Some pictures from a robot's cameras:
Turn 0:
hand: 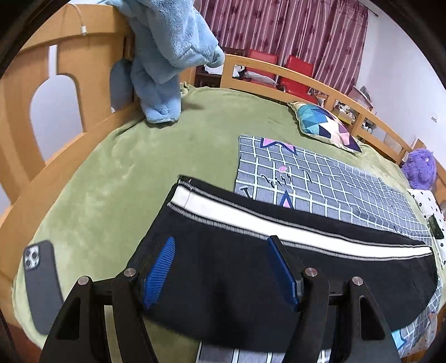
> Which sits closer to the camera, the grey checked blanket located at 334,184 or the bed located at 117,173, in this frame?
bed
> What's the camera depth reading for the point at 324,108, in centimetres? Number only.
81.6
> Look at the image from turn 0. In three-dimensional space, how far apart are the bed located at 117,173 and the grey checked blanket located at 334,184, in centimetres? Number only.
52.8
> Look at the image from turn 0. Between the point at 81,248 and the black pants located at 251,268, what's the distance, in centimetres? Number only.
24.4
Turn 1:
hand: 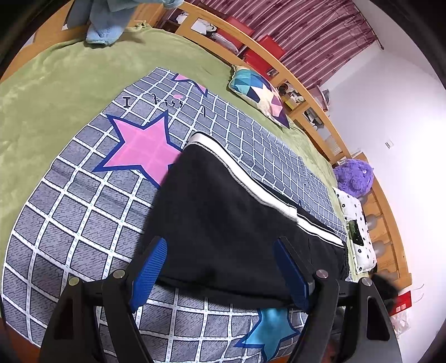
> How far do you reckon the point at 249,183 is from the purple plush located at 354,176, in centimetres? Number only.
135.4
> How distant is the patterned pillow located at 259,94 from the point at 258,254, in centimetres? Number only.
68.8
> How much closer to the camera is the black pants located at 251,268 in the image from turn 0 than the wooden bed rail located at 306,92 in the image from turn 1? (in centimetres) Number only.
66.6
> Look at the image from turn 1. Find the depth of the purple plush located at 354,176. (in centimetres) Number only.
112.3
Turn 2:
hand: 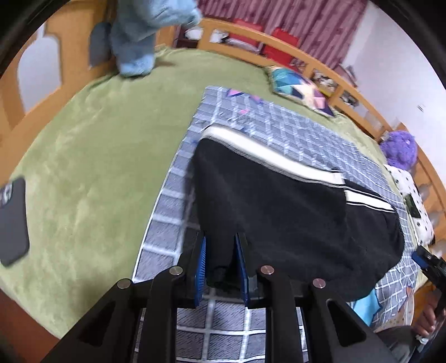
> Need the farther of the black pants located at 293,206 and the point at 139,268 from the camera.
black pants located at 293,206
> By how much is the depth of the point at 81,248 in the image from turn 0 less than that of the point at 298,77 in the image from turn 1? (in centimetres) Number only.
167.1
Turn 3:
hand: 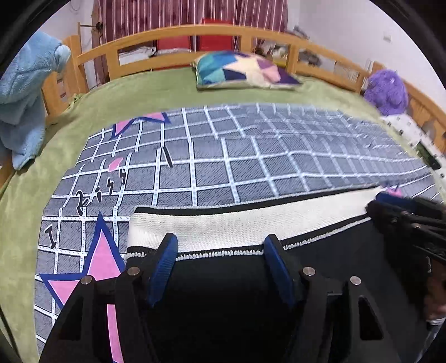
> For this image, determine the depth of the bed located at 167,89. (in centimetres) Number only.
44.9
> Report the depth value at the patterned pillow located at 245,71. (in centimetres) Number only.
43.8
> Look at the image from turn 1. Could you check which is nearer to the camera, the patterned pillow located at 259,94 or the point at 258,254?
point at 258,254
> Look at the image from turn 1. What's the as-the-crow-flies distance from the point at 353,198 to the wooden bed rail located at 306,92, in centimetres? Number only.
88.1
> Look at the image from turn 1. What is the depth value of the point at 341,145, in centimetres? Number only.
117.6
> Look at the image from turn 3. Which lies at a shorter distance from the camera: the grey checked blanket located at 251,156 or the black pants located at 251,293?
black pants
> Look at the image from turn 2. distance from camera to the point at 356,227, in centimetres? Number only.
25.9
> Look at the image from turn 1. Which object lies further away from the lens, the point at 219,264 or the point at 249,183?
point at 249,183
